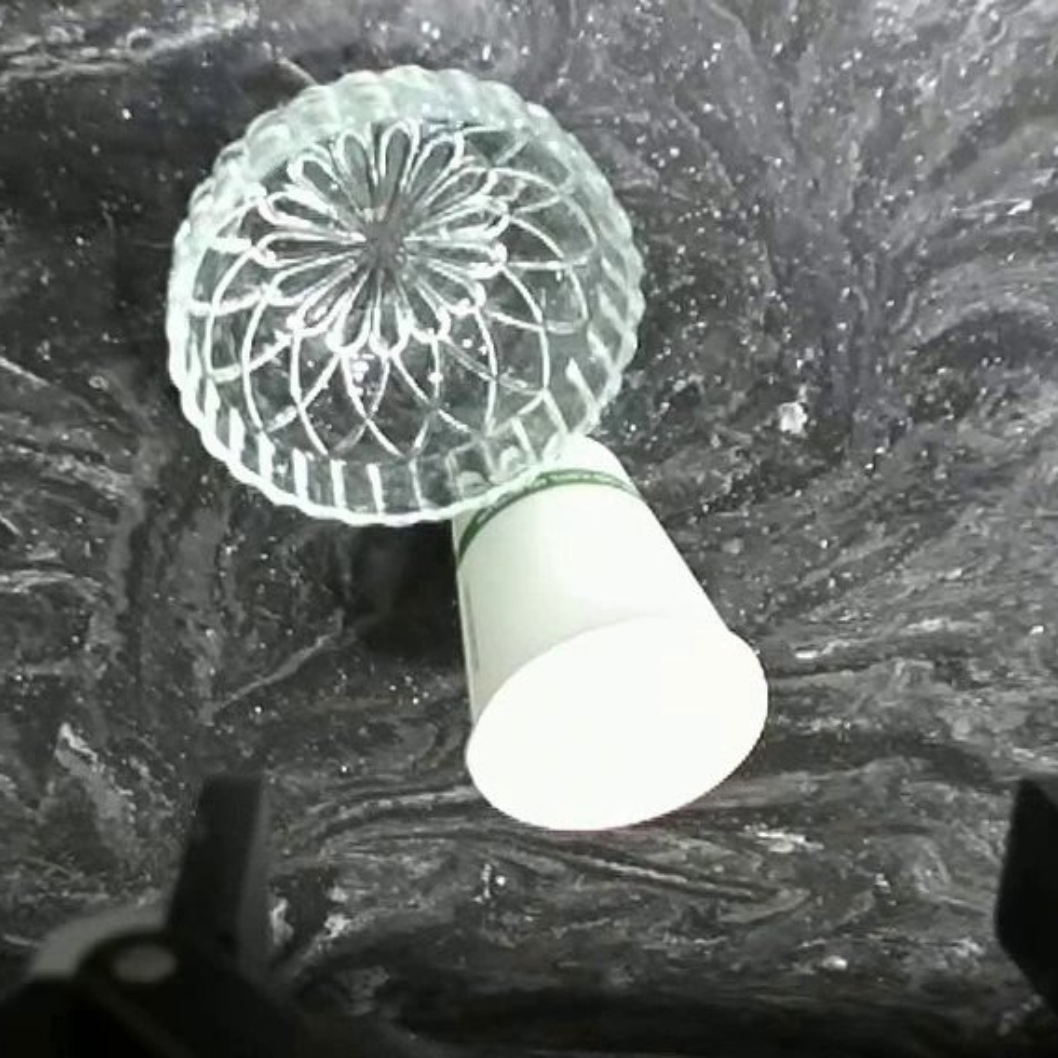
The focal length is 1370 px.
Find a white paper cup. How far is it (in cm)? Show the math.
Pixel: (608, 664)
Edges: (472, 734), (692, 577)
Size in pixels = sqrt((692 - 472)^2 + (734 - 577)^2) = 270 px
Real size: about 7.9 cm
Distance = focal length * real size / size in pixels = 1370 * 7.9 / 270 = 40.1 cm
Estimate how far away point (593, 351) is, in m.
0.387
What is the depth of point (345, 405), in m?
0.420
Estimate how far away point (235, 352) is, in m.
0.386
